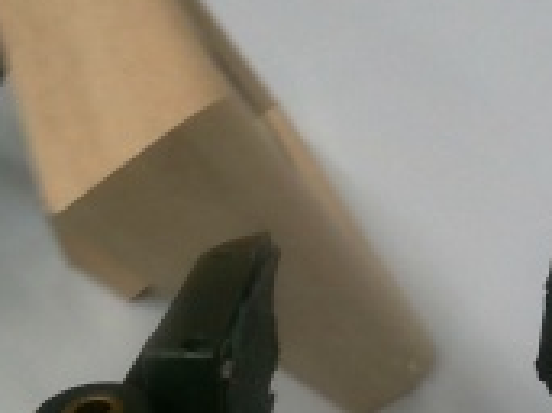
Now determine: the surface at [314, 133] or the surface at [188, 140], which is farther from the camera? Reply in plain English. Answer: The surface at [314, 133] lies farther out.
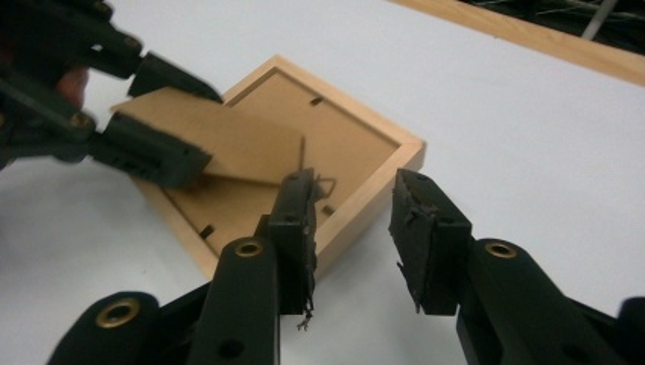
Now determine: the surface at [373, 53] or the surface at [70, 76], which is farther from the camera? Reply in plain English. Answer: The surface at [373, 53] lies farther out.
